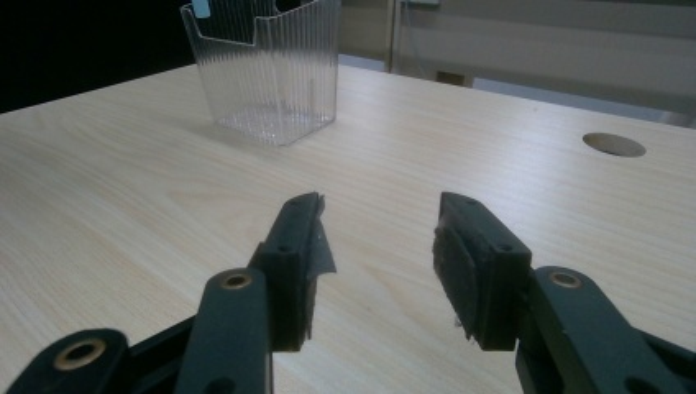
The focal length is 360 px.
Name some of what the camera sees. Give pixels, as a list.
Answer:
- clear box (268, 69)

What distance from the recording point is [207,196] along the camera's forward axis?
25.2 centimetres

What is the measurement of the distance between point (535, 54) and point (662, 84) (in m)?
0.424

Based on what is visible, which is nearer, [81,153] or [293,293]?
[293,293]

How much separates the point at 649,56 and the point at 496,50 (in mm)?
499

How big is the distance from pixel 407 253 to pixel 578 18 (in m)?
1.468

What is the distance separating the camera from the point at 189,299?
0.584 ft

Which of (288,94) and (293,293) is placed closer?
(293,293)

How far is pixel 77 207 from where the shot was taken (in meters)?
0.241

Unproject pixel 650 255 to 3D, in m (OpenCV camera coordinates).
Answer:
(0.174, 0.034, 0.203)

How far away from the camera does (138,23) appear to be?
60.6cm

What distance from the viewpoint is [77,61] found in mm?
564

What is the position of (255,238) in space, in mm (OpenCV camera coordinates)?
(-55, 25, 215)

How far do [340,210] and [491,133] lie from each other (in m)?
0.185

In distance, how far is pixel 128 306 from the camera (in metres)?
0.174

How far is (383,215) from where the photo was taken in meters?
0.233

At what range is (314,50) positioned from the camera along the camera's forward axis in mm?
294

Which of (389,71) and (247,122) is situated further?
(389,71)
